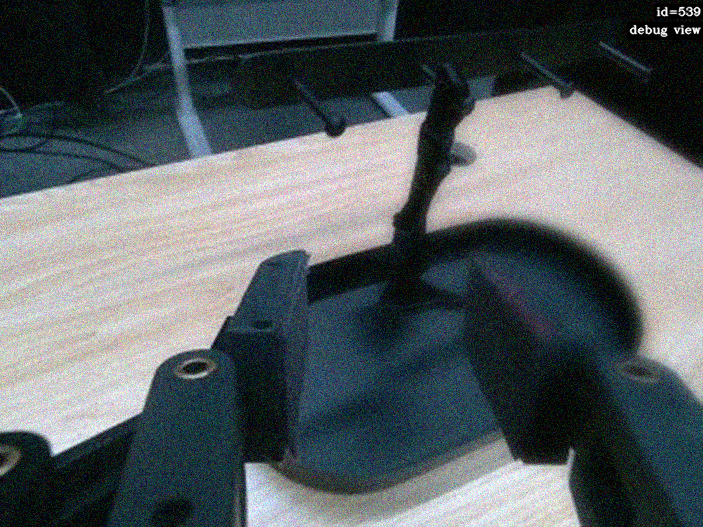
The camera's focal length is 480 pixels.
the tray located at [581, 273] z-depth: 39.4cm
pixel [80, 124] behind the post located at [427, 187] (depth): 133.2cm
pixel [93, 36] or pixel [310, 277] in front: pixel [310, 277]
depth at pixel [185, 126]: 157.3cm
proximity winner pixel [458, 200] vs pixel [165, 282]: pixel [165, 282]
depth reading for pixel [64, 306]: 33.5cm
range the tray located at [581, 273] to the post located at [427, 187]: 20.2cm
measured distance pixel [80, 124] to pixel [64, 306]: 154.0cm
